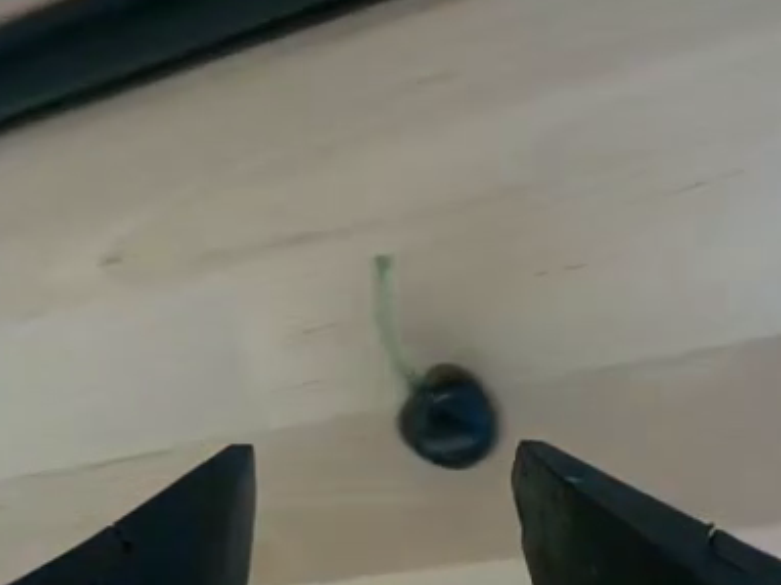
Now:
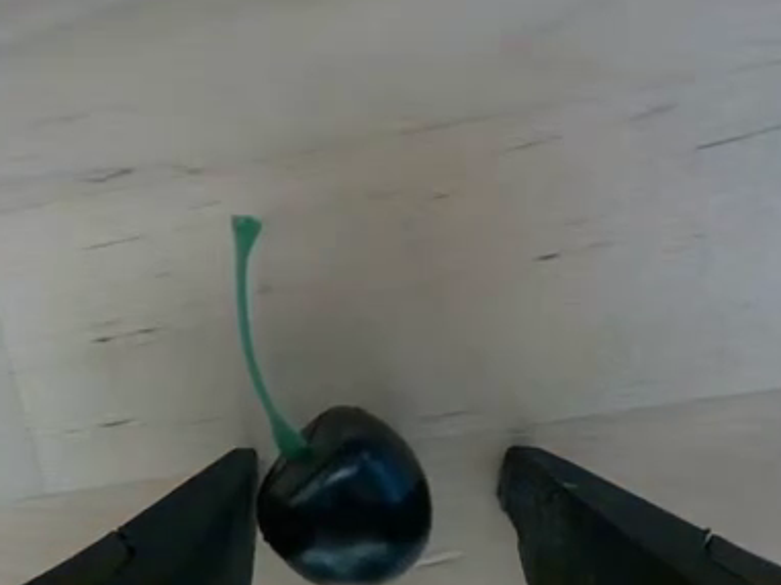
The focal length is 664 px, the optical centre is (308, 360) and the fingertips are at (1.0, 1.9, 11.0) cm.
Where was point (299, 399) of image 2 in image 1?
[422, 356]
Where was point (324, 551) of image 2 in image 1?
[434, 444]
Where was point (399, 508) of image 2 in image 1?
[480, 425]
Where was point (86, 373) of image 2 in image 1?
[289, 355]
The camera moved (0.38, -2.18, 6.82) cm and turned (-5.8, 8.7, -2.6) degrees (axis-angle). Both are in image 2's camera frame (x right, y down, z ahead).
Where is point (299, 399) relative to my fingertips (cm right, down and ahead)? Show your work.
Match in image 1: (422, 356)
Lens distortion: small
Corrected for the turn = (422, 356) rotated by (5.8, -8.7, 2.6) degrees = (322, 292)
Shift in y = 292 − 399 = -107 px
Pixels from centre = 292 − 360 = -68 px
Depth = (focal length × move down − pixels from centre × move ahead) ÷ shift = (664 × (-2.18) − (-68) × 6.82) ÷ (-107) = (-1447.52 − (-463.76)) ÷ (-107) = -983.76 ÷ (-107) = 9.2 cm
Right of the camera = (x − centre x) × depth ÷ focal length = (299 − 308) × 9.2 ÷ 664 = -0.1 cm
Down from the camera = (y − centre y) × depth ÷ focal length = (399 − 360) × 9.2 ÷ 664 = 0.5 cm
From the fingertips = (right, down, depth) − fingertips = (-0.1, 0.5, 9.2) − (1.0, 1.9, 11.0) = (-1.1, -1.4, -1.8) cm
Between the fingers? no
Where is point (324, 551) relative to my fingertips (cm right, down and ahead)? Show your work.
Match in image 1: (434, 444)
Lens distortion: small
Corrected for the turn = (434, 444) rotated by (5.8, -8.7, 2.6) degrees = (329, 379)
Shift in y = 379 − 551 = -172 px
Pixels from centre = 379 − 360 = 19 px
Depth = (focal length × move down − pixels from centre × move ahead) ÷ shift = (664 × (-2.18) − 19 × 6.82) ÷ (-172) = (-1447.52 − 129.58) ÷ (-172) = -1577.1 ÷ (-172) = 9.2 cm
Right of the camera = (x − centre x) × depth ÷ focal length = (324 − 308) × 9.2 ÷ 664 = 0.2 cm
Down from the camera = (y − centre y) × depth ÷ focal length = (551 − 360) × 9.2 ÷ 664 = 2.6 cm
From the fingertips = (right, down, depth) − fingertips = (0.2, 2.6, 9.2) − (1.0, 1.9, 11.0) = (-0.8, 0.7, -1.8) cm
Between the fingers? yes
